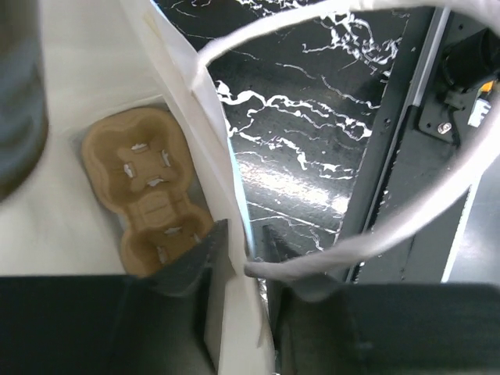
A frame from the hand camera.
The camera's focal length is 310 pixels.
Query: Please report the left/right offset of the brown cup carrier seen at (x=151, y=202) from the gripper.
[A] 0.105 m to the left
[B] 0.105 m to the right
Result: A
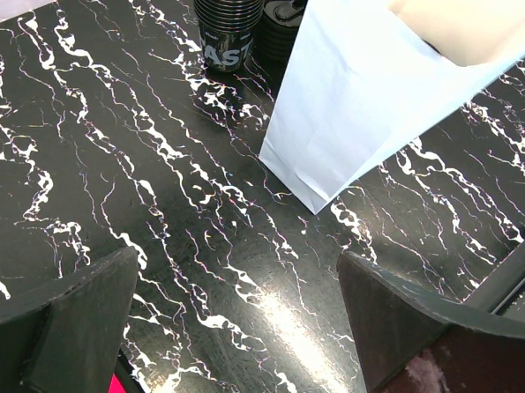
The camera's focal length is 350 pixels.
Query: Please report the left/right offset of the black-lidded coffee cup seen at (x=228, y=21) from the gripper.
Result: 0.019 m to the left
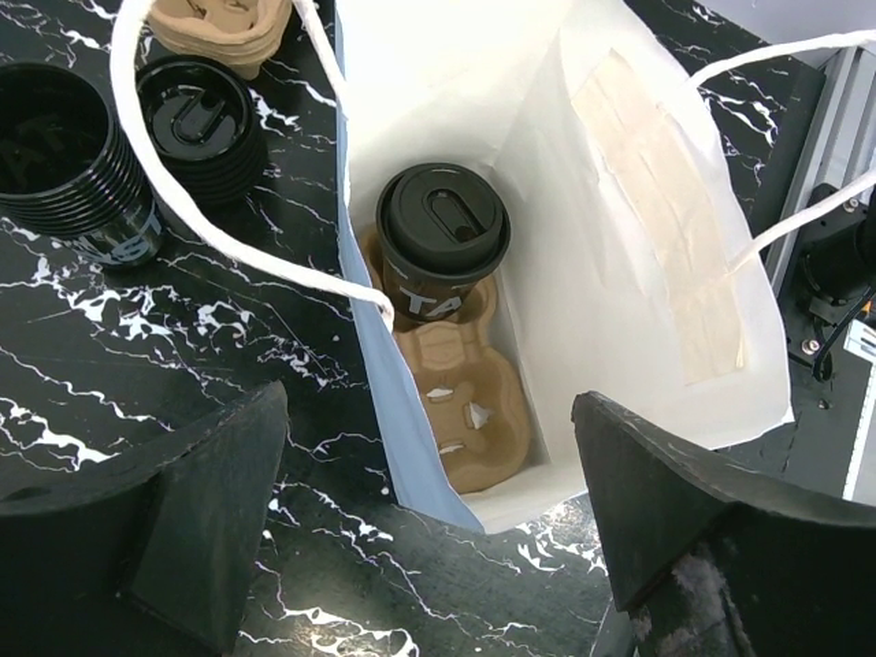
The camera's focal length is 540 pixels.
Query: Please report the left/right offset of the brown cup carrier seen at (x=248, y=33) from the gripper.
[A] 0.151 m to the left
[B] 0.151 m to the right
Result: A
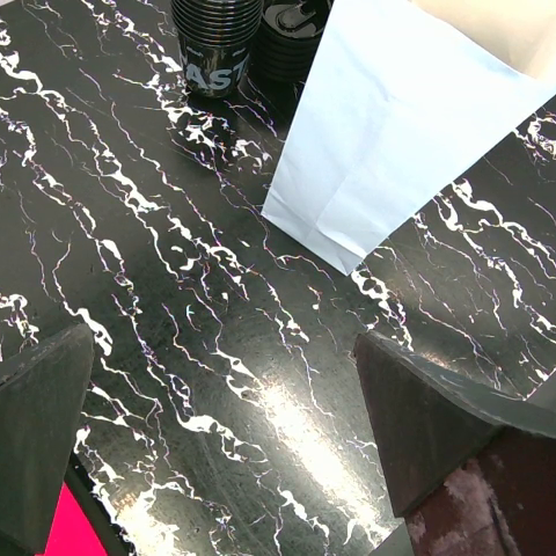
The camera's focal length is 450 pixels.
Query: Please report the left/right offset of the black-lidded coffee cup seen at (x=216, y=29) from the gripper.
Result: 0.015 m to the left
